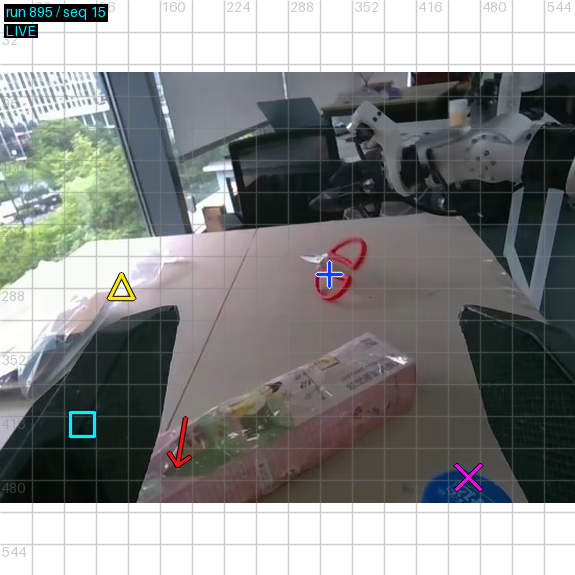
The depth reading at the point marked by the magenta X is 15.2 cm.
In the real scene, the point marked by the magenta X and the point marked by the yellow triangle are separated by 56.7 cm, point to point.
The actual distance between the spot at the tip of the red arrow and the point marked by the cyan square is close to 25.2 cm.
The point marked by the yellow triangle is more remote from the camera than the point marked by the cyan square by 55.9 cm.
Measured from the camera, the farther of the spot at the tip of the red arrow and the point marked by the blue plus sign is the point marked by the blue plus sign.
